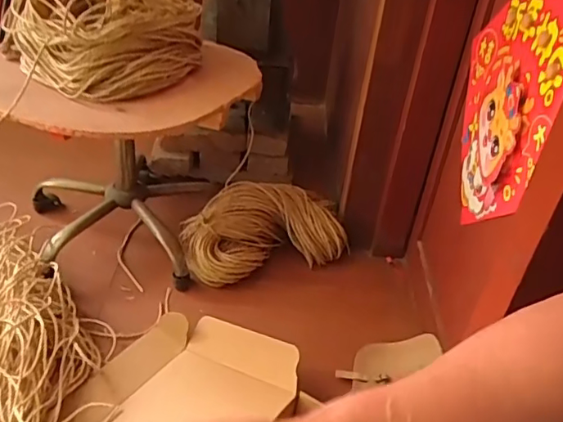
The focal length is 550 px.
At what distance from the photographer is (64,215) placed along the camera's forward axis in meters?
1.276

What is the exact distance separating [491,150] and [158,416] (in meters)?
0.667

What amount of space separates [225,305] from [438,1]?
0.689 metres

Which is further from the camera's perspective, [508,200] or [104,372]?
[104,372]

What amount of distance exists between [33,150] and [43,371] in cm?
59.2

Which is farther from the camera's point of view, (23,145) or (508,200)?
(23,145)

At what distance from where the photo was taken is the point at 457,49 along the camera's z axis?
0.922 metres

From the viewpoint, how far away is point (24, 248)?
1115mm

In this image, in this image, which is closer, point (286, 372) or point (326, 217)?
point (286, 372)

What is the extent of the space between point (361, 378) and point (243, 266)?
33.4cm

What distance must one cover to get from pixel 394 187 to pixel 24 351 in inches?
32.17

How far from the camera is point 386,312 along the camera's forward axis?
45.48 inches

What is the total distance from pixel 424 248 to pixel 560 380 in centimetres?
86.3

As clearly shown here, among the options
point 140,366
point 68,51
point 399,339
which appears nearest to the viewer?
point 68,51

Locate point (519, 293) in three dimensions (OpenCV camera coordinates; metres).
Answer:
(0.251, 0.087, 0.588)

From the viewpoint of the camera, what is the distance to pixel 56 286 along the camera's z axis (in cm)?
100.6

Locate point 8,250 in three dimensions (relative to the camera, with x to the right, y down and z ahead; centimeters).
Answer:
(-53.6, 7.8, 107.0)

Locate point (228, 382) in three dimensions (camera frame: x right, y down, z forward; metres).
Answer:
(-0.091, 0.295, 0.936)

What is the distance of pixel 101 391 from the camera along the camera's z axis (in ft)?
3.071

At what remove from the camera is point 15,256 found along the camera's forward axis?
42.42 inches

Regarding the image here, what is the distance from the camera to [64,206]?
1299 millimetres

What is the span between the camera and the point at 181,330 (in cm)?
101.4

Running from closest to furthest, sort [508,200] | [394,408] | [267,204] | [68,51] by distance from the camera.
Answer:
1. [394,408]
2. [508,200]
3. [68,51]
4. [267,204]
